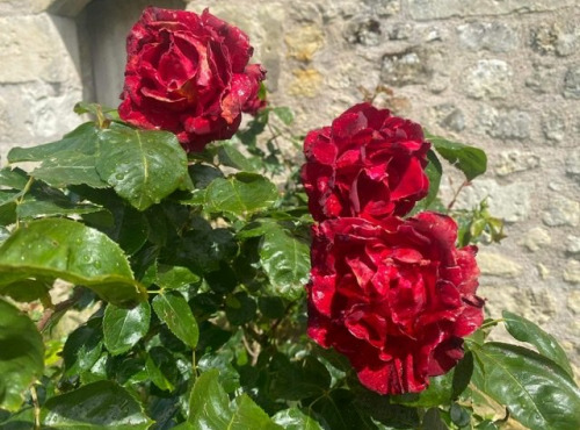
From where the picture was taken, the glossy leaf at (65, 158) is about 64.3 centimetres away.
Measured from the camera, the red rose at (393, 298) is 56.9 centimetres away.
Measured from the camera, the spot at pixel (388, 176) is 60.7 centimetres away.
The spot at pixel (436, 293) has a depth from the camera of 56.6 centimetres.
Measured from the camera, the spot at pixel (81, 343) is 70.9 centimetres away.
The z-distance from the camera to the spot at pixel (198, 244) is 71.3 centimetres.
The vector from the glossy leaf at (65, 158) to the red rose at (393, 298) has a length of 24.9 centimetres.
